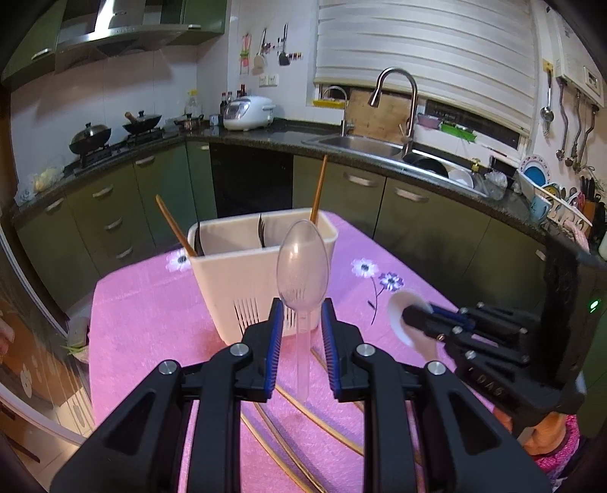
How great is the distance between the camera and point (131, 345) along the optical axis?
256 millimetres

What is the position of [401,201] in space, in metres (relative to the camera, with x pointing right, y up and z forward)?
(0.358, 0.171, 0.764)

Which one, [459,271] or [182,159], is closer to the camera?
[459,271]

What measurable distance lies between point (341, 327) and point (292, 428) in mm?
197

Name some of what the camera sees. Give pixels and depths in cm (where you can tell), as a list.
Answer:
- clear spoon (302, 266)
- pink cloth (152, 322): 29.5 cm
- white caddy (243, 281): 21.4 cm

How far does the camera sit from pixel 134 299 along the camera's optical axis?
0.325 metres

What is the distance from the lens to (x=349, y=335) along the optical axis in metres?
0.090

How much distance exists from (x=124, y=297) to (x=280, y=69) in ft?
5.414

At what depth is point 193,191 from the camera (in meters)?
1.534

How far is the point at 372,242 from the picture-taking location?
1.619ft

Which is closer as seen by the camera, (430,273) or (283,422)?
(283,422)

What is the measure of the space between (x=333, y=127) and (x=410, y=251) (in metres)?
0.939

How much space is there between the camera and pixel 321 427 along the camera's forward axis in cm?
20.3

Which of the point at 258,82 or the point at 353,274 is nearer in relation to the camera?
the point at 353,274

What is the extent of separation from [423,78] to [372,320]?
134.7 cm

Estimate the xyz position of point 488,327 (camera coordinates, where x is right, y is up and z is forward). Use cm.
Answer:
(15.2, -6.3, 13.6)

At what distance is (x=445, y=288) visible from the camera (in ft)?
2.657

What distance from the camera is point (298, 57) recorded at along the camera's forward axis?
1.162 meters
